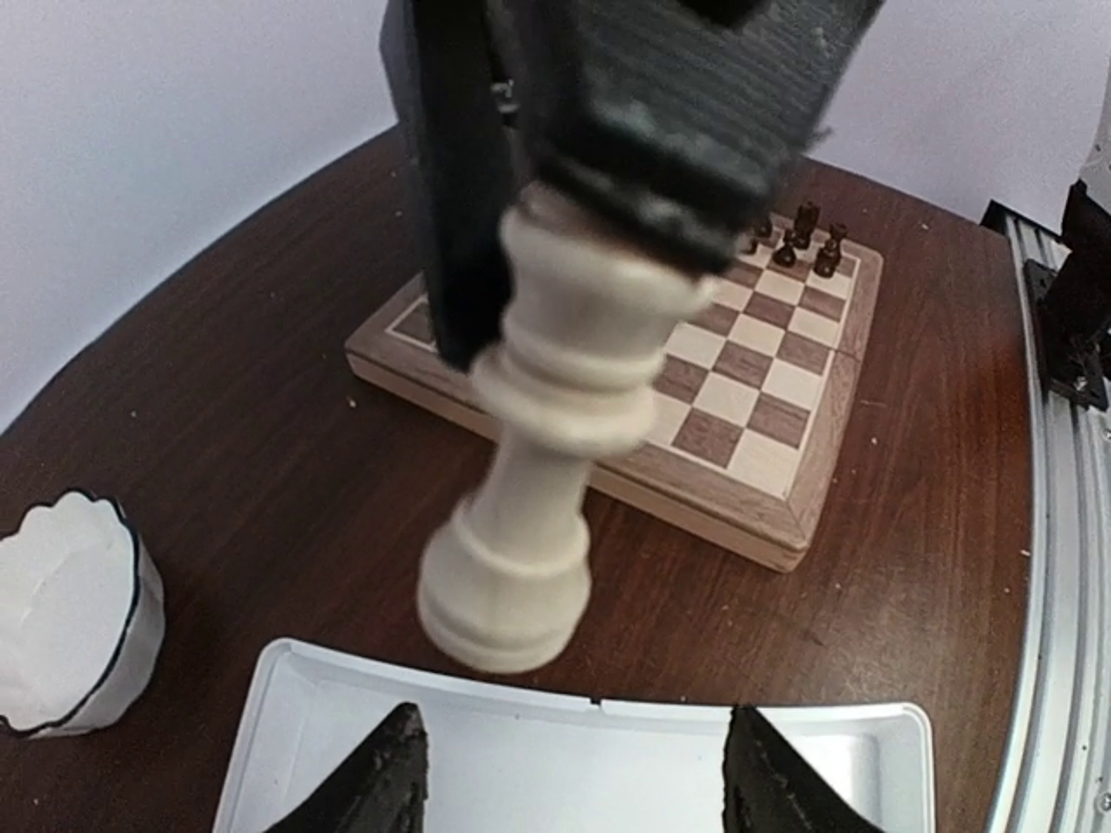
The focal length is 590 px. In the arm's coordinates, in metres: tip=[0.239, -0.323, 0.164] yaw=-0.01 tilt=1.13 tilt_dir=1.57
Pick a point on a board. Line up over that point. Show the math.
Board: pixel (735, 464)
Spot straight below the gripper: (577, 736)
Offset right in the image ≈ 0.075 m
Offset up in the image ≈ 0.153 m
Image right, in the arm's axes = (cos(yaw), sin(yaw)) = (cos(-0.01), sin(-0.01)) = (1.000, -0.010)
Image up, in the arm's axes = (-sin(yaw), cos(yaw)) = (0.010, 1.000)
Move = offset right × image right + offset up × image up = 0.075 × (1.000, -0.010) + 0.153 × (0.010, 1.000) = (0.077, 0.152) m
Goal = tip + move = (0.239, -0.323) + (0.077, 0.152) = (0.316, -0.171) m
Distance to move = √(0.077² + 0.152²) = 0.170 m
Lined up already (within 0.02 m)? 0.170 ≥ 0.02, so no
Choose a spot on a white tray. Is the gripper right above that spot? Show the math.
White tray: pixel (533, 762)
Spot straight below the gripper: (577, 736)
Offset right in the image ≈ -0.020 m
Offset up in the image ≈ 0.016 m (measured in the arm's xy plane; from this camera angle, the point appears below the landing spot)
Image right, in the arm's axes = (cos(yaw), sin(yaw)) = (cos(-0.01), sin(-0.01)) = (1.000, -0.010)
Image up, in the arm's axes = (-sin(yaw), cos(yaw)) = (0.010, 1.000)
Move = offset right × image right + offset up × image up = -0.020 × (1.000, -0.010) + 0.016 × (0.010, 1.000) = (-0.020, 0.016) m
Goal = tip + move = (0.239, -0.323) + (-0.020, 0.016) = (0.219, -0.307) m
Distance to move = √((-0.020)² + 0.016²) = 0.026 m
Lined up (within 0.02 m)? 0.026 ≥ 0.02, so no
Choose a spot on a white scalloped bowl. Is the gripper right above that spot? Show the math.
White scalloped bowl: pixel (82, 625)
Spot straight below the gripper: (577, 736)
Offset right in the image ≈ -0.277 m
Offset up in the image ≈ 0.047 m
Image right, in the arm's axes = (cos(yaw), sin(yaw)) = (cos(-0.01), sin(-0.01)) = (1.000, -0.010)
Image up, in the arm's axes = (-sin(yaw), cos(yaw)) = (0.010, 1.000)
Move = offset right × image right + offset up × image up = -0.277 × (1.000, -0.010) + 0.047 × (0.010, 1.000) = (-0.277, 0.050) m
Goal = tip + move = (0.239, -0.323) + (-0.277, 0.050) = (-0.038, -0.273) m
Distance to move = √((-0.277)² + 0.050²) = 0.281 m
Lined up (within 0.02 m)? 0.281 ≥ 0.02, so no
